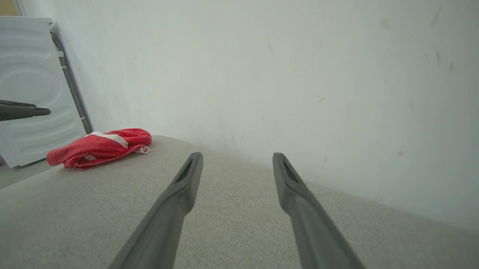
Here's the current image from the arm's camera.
[INFO] the garment est. width: 0.074 m
[INFO] which nearer the grey cushion vs the garment: the grey cushion
